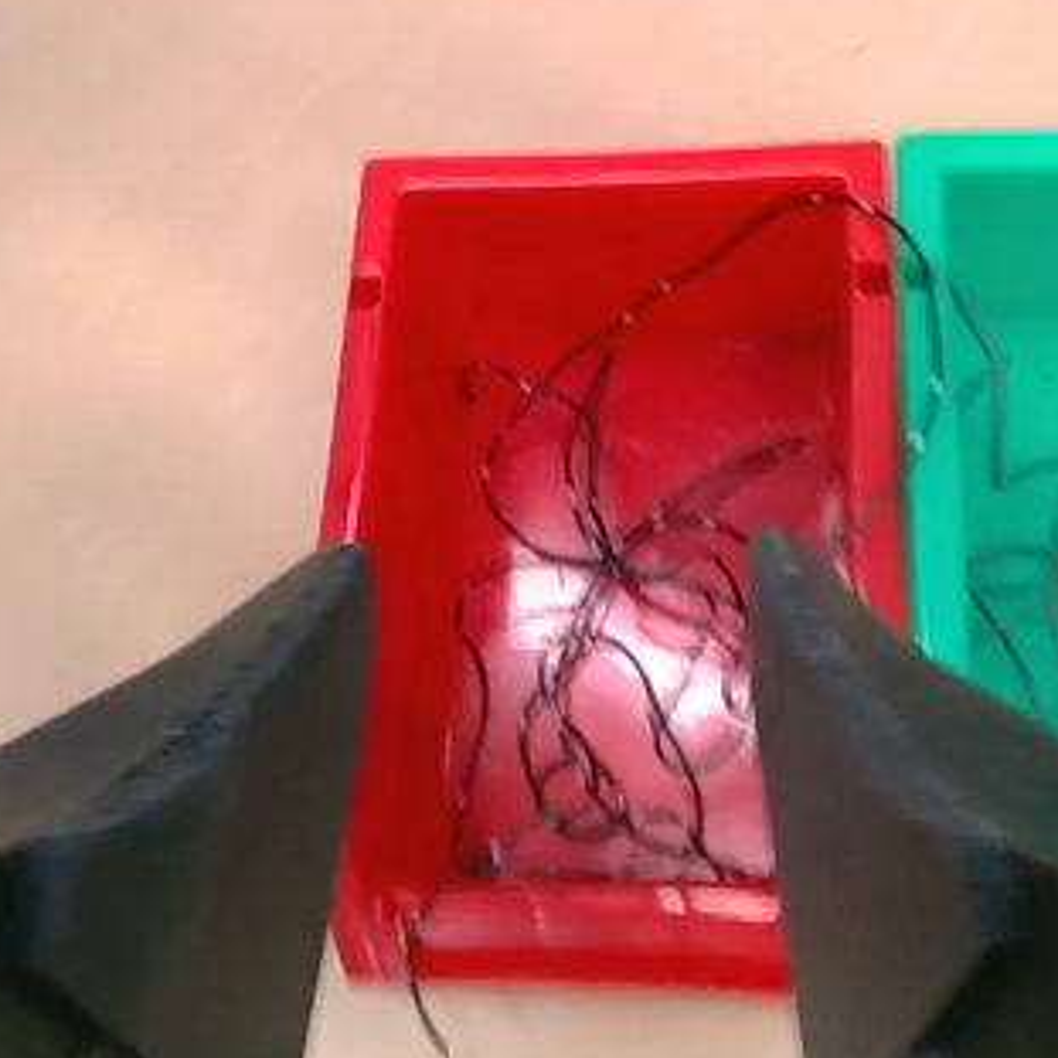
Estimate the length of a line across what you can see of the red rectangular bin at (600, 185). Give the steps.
Actual size ≈ 17.4 cm
Edges: (600, 157), (622, 983)
Size in pixels = √((622 − 600)² + (983 − 157)²) = 826 px
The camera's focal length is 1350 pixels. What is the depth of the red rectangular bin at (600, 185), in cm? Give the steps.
Distance = focal length × actual size ÷ size in pixels = 1350 × 17.4 ÷ 826 = 28.4 cm
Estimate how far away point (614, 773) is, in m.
0.324
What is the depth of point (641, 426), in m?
0.355
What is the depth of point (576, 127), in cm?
39.6
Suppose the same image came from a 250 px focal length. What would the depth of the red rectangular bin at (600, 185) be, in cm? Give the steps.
Distance = focal length × actual size ÷ size in pixels = 250 × 17.4 ÷ 826 = 5.3 cm
